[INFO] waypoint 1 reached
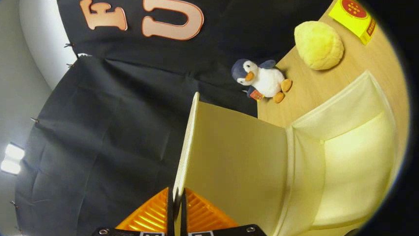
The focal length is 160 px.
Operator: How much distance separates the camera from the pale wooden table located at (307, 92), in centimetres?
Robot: 46.9
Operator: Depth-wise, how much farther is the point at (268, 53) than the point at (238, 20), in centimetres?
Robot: 15.3
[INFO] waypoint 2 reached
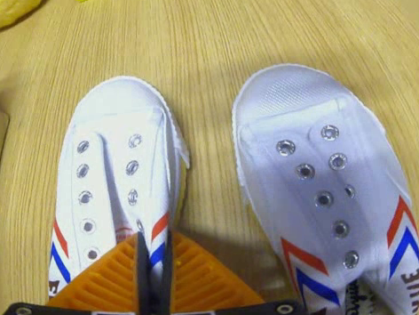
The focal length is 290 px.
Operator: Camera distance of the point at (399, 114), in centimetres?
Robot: 17.8
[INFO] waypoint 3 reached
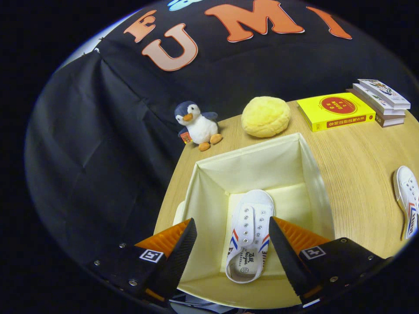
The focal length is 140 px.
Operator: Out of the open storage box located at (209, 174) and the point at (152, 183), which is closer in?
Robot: open storage box located at (209, 174)
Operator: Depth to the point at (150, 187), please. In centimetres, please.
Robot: 95.6
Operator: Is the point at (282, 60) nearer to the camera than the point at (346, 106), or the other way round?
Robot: point at (346, 106)
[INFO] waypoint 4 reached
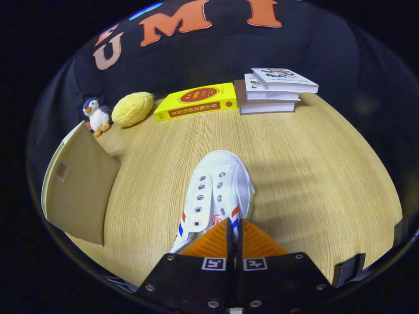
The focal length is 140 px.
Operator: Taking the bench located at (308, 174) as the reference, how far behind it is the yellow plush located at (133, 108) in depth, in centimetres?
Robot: 23.6
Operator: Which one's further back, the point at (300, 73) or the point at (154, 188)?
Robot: point at (300, 73)
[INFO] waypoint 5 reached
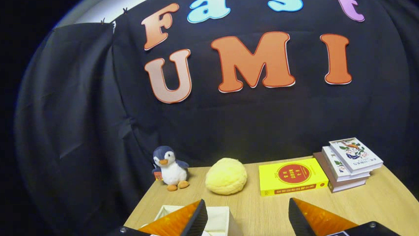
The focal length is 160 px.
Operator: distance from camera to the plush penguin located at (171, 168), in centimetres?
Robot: 66.2
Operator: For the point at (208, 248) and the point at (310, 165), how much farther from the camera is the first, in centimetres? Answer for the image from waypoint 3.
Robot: 8.0
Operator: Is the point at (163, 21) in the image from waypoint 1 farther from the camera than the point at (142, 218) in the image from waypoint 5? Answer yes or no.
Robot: Yes.
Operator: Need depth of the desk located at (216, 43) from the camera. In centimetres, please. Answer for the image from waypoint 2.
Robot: 24.0
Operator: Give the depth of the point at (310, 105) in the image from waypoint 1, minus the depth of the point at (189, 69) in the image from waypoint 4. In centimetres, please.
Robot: -12.0
